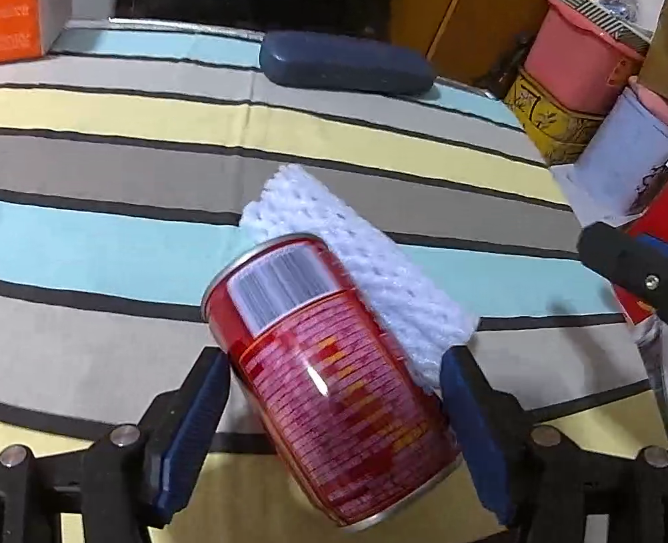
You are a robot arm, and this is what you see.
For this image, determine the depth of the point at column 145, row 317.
~14.5 cm
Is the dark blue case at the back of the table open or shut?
The dark blue case is shut.
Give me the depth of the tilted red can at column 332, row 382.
~10.0 cm
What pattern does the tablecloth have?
Coloured stripes separated by black lines
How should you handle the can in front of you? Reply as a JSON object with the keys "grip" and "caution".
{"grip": "close the fingers evenly on both sides of the can's body", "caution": "squeeze gently so the thin metal doesn't dent"}
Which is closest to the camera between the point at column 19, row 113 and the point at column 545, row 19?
the point at column 19, row 113
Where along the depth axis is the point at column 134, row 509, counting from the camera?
~5.5 cm
